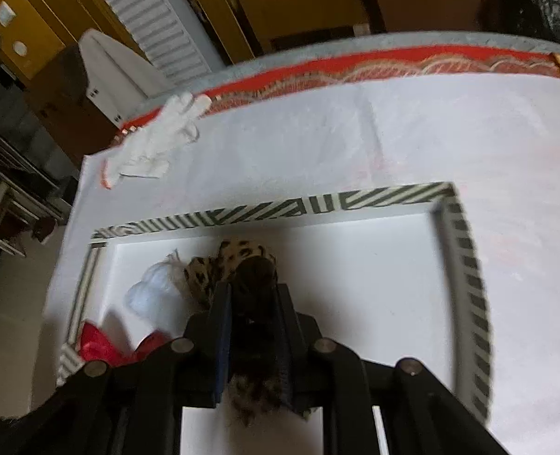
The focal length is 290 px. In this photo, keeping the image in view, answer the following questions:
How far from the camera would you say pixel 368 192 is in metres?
0.181

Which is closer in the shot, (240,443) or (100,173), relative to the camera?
(240,443)

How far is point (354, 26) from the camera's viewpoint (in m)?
0.635

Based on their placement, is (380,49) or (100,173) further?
(100,173)

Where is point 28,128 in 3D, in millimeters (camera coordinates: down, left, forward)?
(-900, 2249, 1695)

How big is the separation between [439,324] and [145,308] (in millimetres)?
204

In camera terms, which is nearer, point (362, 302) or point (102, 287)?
point (362, 302)

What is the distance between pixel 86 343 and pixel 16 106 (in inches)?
124.37

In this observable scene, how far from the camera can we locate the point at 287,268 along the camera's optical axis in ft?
0.686

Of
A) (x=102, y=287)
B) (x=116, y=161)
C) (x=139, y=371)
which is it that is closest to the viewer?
(x=139, y=371)

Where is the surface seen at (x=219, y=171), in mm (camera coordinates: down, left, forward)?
(-58, 63, 286)

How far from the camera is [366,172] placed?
0.764 feet

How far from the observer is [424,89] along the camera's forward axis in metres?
0.258

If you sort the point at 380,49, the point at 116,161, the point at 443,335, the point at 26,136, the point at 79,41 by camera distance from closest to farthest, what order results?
1. the point at 443,335
2. the point at 380,49
3. the point at 116,161
4. the point at 79,41
5. the point at 26,136

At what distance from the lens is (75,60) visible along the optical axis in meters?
0.587

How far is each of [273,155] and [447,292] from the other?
199 mm

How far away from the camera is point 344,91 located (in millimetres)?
290

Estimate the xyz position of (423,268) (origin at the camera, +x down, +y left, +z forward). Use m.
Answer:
(0.028, -0.100, 0.179)

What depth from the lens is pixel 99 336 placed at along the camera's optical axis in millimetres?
189

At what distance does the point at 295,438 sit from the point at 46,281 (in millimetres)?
2152

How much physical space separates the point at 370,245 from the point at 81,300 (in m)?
0.267

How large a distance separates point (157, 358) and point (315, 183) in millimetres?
202

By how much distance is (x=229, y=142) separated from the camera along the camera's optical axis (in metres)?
0.305
